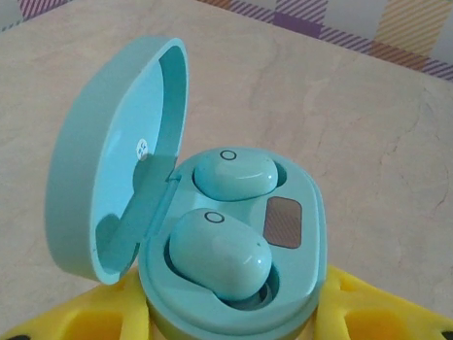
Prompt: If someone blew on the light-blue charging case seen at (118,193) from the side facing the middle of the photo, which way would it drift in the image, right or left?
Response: left

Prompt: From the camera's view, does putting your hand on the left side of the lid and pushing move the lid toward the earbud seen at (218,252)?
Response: yes

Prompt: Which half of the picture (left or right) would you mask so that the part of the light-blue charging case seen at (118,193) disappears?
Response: left

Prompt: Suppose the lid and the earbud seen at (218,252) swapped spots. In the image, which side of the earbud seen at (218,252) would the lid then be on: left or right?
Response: right

